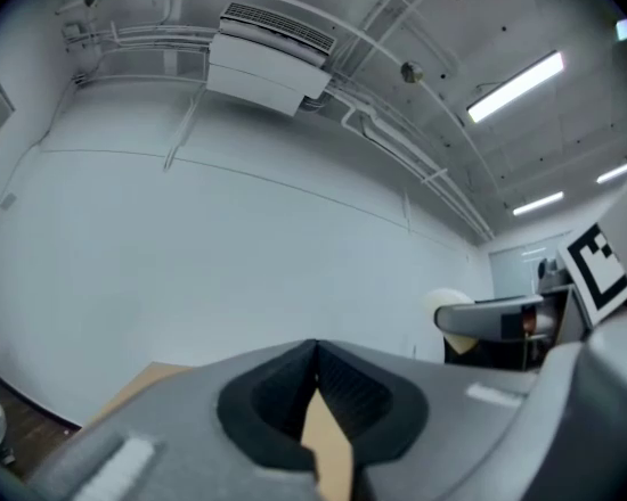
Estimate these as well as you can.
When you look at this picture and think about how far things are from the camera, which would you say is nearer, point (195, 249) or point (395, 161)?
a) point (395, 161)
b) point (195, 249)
b) point (195, 249)
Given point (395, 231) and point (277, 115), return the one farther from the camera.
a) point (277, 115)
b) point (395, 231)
b) point (395, 231)
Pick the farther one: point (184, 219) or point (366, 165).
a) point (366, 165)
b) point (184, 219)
a) point (366, 165)
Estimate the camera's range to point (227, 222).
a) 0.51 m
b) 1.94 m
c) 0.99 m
c) 0.99 m
